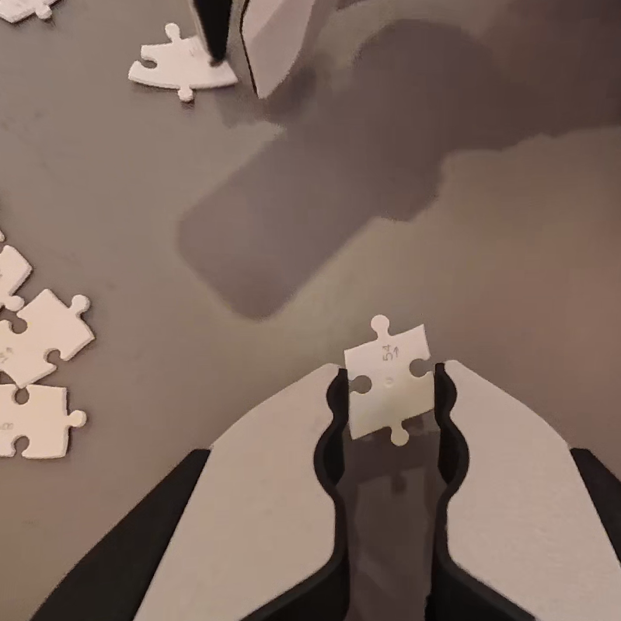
* **point-to-point distance the surface at (195, 96)–the surface at (251, 321) (centimeters):** 9.7
* **nearest pick (the surface at (55, 119), the surface at (233, 555)):** surface at (233, 555)
* **the surface at (233, 555) to the surface at (292, 348) straight line (centimeters):** 11.1
* **depth to the surface at (63, 56) (centimeters):** 22.9
